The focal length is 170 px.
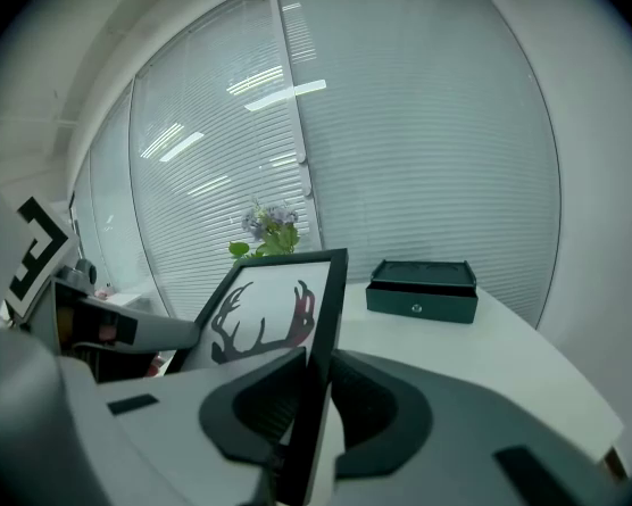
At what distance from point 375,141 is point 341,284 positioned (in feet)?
1.71

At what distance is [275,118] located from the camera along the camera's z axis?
51.2 centimetres

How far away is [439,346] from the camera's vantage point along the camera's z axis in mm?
227

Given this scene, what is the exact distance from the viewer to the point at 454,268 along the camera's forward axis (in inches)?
13.80

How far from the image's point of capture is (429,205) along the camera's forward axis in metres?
0.48

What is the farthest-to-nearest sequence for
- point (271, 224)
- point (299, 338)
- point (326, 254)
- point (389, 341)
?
point (271, 224)
point (389, 341)
point (326, 254)
point (299, 338)

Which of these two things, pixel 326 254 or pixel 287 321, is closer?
pixel 287 321

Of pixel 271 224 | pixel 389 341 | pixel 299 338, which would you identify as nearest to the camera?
pixel 299 338

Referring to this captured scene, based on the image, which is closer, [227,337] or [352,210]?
[227,337]

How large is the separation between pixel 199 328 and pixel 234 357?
0.06 metres

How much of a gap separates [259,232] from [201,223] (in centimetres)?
42.2

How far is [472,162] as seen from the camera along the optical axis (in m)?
0.41

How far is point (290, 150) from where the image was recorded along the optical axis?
1.744 ft

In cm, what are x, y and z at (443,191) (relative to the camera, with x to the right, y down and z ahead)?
(40.5, -20.5, 45.6)

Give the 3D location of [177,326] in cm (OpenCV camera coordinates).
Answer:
(-11.7, 5.9, 11.6)

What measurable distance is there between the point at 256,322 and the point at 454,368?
0.28 m

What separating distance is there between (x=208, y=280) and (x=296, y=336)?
31.42 inches

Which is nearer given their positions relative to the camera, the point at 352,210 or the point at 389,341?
the point at 389,341

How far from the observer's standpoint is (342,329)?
1.123 ft

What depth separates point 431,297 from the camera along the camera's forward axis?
0.29 meters

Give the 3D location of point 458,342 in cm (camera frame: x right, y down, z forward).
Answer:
(24.6, 15.3, 21.7)

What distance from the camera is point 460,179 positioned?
43.1 centimetres

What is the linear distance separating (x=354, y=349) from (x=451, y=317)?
20.8 centimetres
